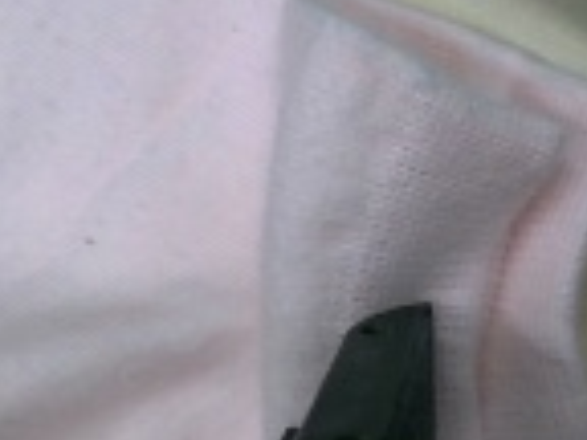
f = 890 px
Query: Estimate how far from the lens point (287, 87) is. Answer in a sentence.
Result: Relative to the camera, point (287, 87) sits at a depth of 121mm.
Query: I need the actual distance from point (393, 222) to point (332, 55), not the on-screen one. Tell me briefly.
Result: Point (393, 222) and point (332, 55) sit about 19mm from each other.
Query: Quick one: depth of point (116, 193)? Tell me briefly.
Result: In camera coordinates, point (116, 193) has a depth of 135mm.
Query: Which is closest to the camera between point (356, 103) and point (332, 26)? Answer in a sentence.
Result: Between point (332, 26) and point (356, 103), the nearer to the camera turns out to be point (356, 103).
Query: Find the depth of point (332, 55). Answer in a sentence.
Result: As far as I can tell, point (332, 55) is 98mm from the camera.
